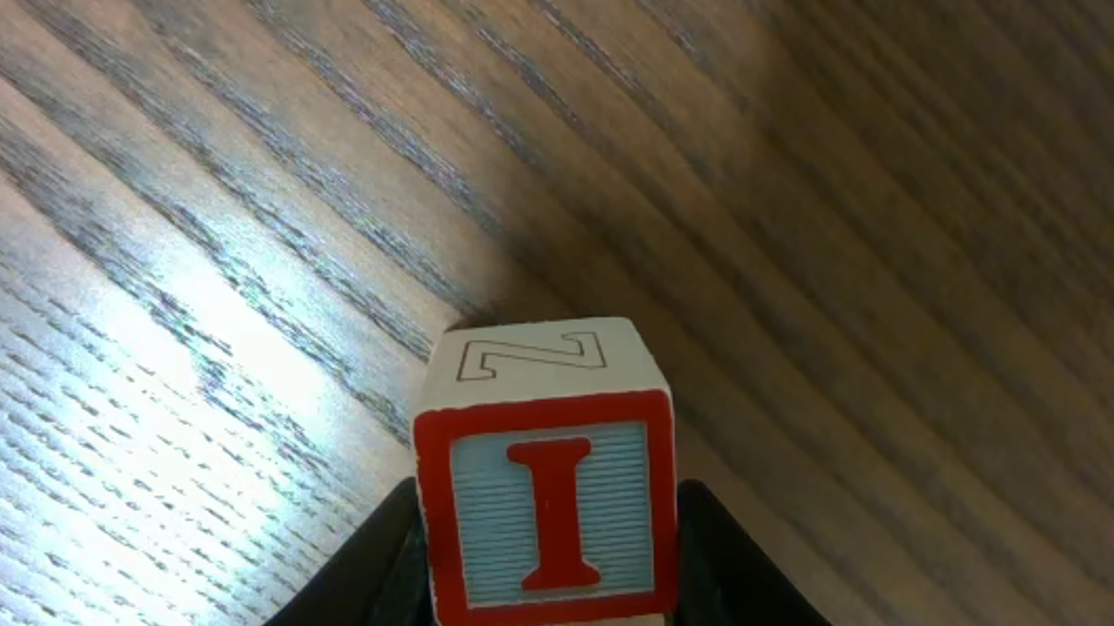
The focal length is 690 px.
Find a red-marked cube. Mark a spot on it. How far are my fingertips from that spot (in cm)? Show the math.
Where the fingertips would meet: at (541, 515), depth ≈ 9.5 cm
Red-marked cube: at (545, 412), depth ≈ 8.0 cm
Ahead = object depth - fingertip depth = 8.0 - 9.5 = -1.5 cm
Right of the fingertips ≈ 0.1 cm
Down from the fingertips ≈ -1.7 cm
Straight-line distance = √(ahead² + right² + down²) = √((-1.5)² + 0.1² + (-1.7)²) = 2.3 cm
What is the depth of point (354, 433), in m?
0.109
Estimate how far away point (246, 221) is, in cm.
10.1
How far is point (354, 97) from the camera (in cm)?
9.8
